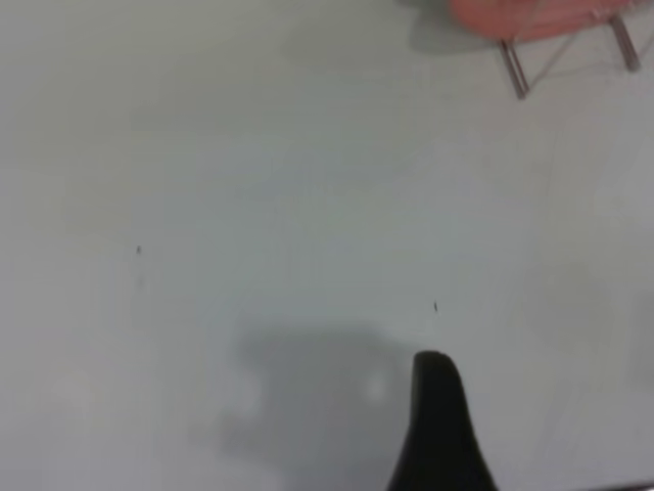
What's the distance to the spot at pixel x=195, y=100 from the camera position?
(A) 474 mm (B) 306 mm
A
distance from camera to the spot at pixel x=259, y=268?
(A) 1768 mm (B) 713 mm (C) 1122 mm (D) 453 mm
D
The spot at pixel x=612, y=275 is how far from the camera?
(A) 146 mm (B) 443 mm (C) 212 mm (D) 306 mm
B
